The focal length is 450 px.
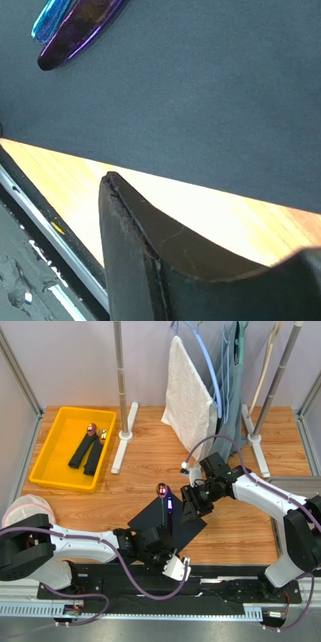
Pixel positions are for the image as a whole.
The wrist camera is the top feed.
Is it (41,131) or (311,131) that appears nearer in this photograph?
(311,131)

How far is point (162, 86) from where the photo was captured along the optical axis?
0.20m

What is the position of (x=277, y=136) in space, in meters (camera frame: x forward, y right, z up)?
(0.194, 0.044, 0.010)

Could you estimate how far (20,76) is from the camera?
0.785 feet

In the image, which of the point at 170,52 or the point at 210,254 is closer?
the point at 210,254

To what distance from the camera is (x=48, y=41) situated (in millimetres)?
214

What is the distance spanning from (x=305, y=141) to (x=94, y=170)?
0.11 metres

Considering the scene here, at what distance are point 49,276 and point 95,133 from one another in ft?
0.42

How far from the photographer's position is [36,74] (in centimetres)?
23.3

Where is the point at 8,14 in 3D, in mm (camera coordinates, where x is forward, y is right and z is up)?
(222, -78, 77)

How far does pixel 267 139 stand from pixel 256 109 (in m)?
0.01

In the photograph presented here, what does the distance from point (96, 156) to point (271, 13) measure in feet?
0.37

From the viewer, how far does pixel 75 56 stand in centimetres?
21.7

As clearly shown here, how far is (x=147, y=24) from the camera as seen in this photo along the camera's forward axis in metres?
0.19

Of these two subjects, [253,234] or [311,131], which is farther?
[253,234]

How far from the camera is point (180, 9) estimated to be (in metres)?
0.18

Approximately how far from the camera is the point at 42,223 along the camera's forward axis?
0.959 ft
